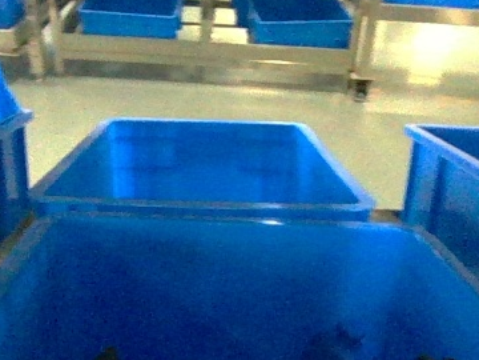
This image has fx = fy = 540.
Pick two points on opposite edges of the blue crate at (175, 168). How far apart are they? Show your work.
True span ≈ 31.8 cm
Edge pixels: (57, 166), (345, 171)
Span in pixels = √((345 - 57)² + (171 - 166)²) = 288 px
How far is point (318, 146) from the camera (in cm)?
72.3
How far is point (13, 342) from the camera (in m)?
0.341
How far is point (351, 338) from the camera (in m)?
0.424
